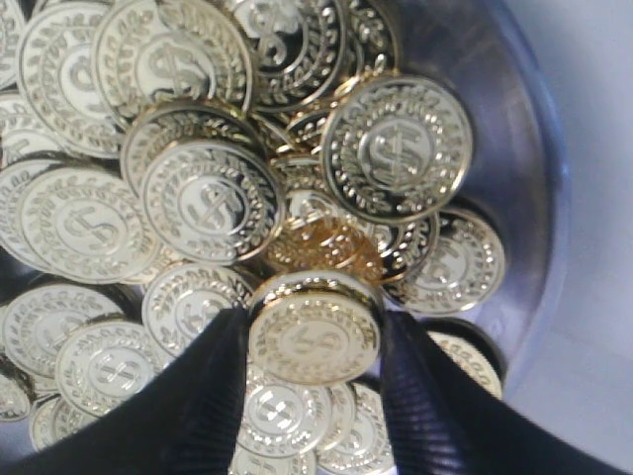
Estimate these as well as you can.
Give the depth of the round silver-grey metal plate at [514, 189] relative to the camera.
approx. 12.0 cm
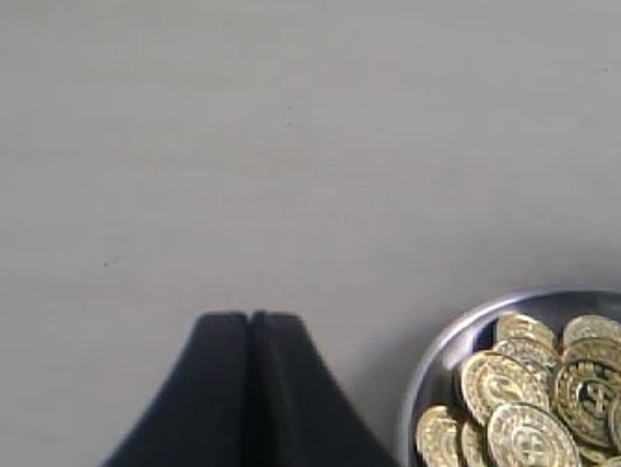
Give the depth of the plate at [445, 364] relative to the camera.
approx. 35.0 cm
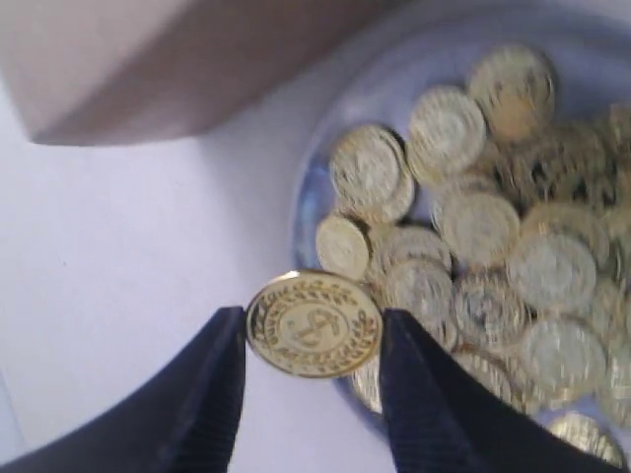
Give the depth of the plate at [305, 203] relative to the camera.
approx. 25.5 cm
